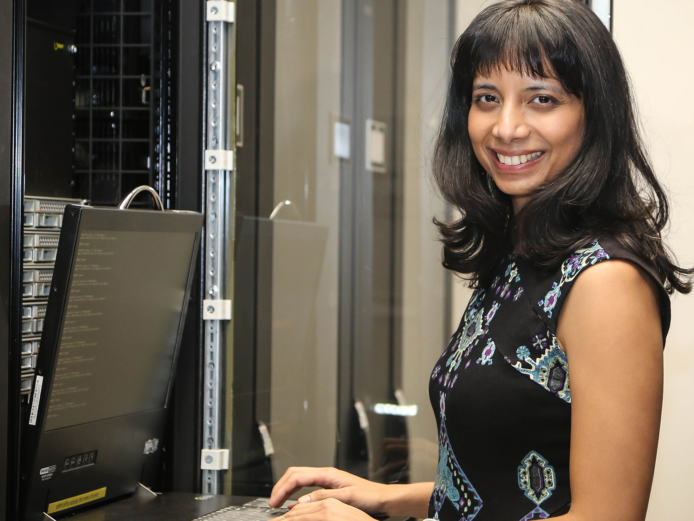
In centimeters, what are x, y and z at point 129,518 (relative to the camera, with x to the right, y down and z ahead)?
(-41, 48, 165)

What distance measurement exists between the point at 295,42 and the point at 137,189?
72 cm

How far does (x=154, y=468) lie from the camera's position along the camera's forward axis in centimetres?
192

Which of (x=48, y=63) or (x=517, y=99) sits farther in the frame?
(x=48, y=63)

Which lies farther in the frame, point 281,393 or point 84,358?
point 281,393

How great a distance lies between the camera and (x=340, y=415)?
226 centimetres

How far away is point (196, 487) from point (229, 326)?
1.25ft

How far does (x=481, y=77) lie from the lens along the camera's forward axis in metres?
1.36

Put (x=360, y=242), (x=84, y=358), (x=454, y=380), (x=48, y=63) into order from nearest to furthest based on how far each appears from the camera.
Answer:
(x=454, y=380) < (x=84, y=358) < (x=48, y=63) < (x=360, y=242)

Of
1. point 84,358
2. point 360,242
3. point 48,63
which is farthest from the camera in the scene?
point 360,242

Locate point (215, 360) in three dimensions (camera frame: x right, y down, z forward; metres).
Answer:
(-0.30, 0.23, 2.05)

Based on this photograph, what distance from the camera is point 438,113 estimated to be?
2.20m

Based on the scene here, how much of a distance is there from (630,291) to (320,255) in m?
1.20

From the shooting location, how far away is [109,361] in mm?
1687

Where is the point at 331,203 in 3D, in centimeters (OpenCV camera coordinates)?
(-4, -14, 227)

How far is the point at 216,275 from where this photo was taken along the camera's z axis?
206 cm

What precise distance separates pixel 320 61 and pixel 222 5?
0.31 meters

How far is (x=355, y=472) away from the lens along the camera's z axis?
7.33 ft

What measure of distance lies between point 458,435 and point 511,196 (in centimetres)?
43

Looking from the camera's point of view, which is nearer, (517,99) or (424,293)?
(517,99)

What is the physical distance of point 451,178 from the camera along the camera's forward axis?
1478 millimetres

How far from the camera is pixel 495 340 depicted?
1271 mm

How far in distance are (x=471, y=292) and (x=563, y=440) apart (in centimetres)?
100
